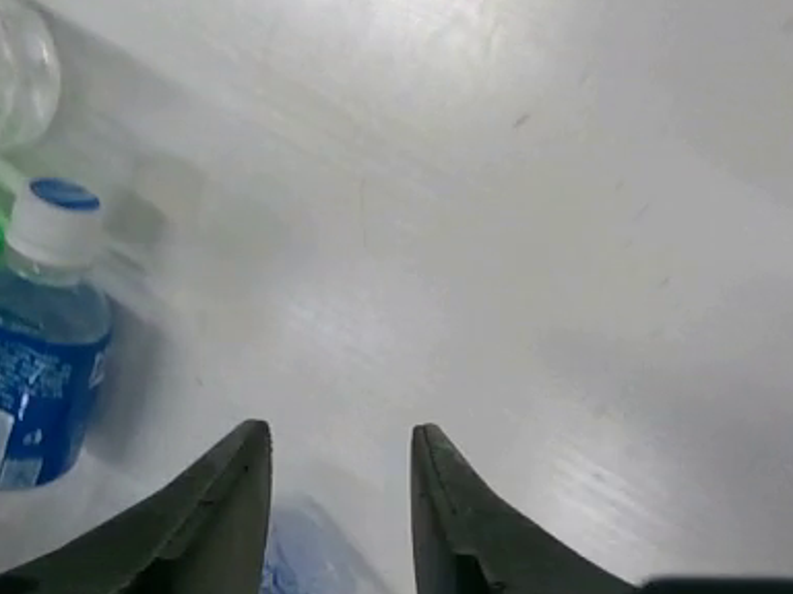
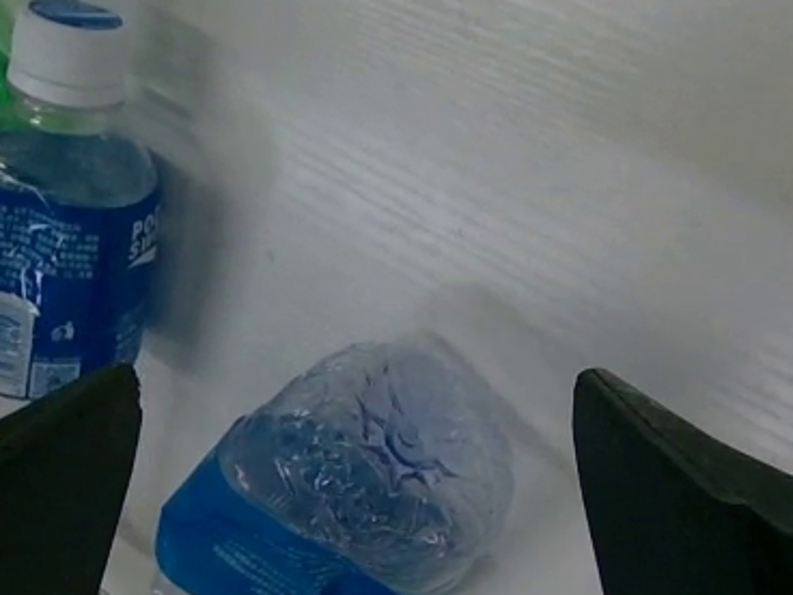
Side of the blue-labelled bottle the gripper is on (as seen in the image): right
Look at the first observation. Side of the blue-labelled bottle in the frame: left.
